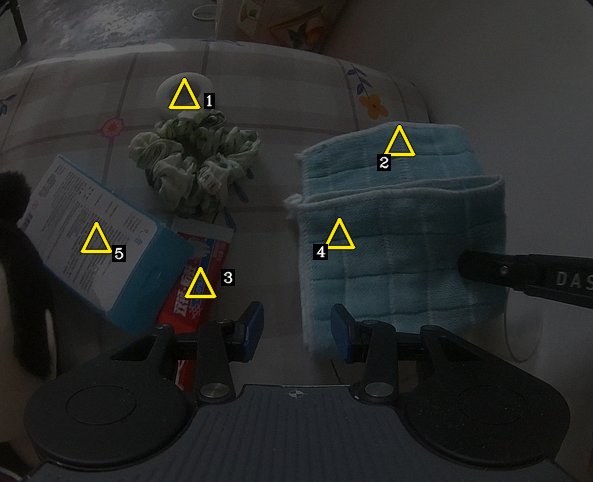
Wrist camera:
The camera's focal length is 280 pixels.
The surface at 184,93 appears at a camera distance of 18.5 centimeters.
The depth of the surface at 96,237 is 13.5 centimeters.
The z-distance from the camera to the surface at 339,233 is 17.7 centimeters.
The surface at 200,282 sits 15.8 centimeters from the camera.
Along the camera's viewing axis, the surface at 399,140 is 17.2 centimeters out.
